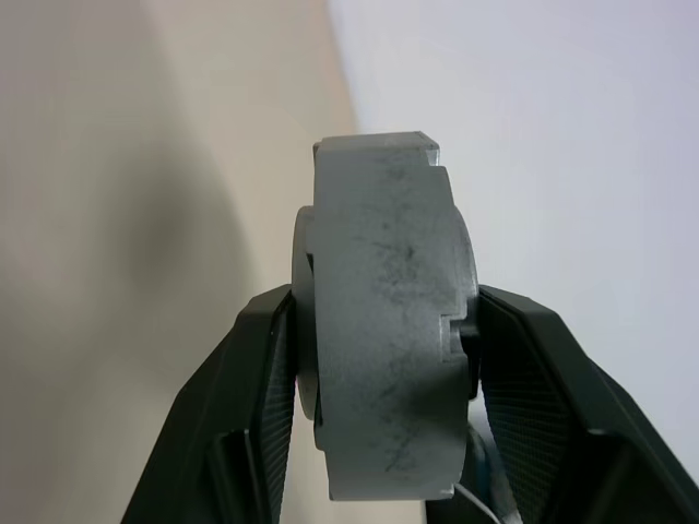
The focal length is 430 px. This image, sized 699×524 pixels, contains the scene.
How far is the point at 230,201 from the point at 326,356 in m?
0.17

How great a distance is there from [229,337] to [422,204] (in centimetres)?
4.5

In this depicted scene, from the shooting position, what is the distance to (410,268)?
7.9cm

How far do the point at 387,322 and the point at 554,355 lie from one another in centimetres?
2.7

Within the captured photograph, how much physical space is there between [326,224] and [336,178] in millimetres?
12

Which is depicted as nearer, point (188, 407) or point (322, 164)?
point (188, 407)

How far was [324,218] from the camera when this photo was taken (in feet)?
0.27

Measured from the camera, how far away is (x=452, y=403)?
0.08 m

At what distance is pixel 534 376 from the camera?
0.07 meters

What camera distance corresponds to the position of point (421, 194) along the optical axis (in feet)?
0.29

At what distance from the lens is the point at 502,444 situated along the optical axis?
83 millimetres

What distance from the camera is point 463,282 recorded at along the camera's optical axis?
8.3 cm

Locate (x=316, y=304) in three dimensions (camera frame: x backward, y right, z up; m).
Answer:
(-0.076, -0.006, -0.007)

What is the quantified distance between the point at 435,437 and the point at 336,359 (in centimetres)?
2.4

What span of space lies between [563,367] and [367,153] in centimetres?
5.6

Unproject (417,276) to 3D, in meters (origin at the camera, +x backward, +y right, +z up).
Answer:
(-0.079, 0.012, -0.002)

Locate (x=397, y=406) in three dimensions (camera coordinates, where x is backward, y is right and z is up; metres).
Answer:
(-0.077, 0.008, -0.025)

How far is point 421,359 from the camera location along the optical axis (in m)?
0.08

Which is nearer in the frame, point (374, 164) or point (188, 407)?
point (188, 407)

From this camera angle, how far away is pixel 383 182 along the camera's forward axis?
88mm
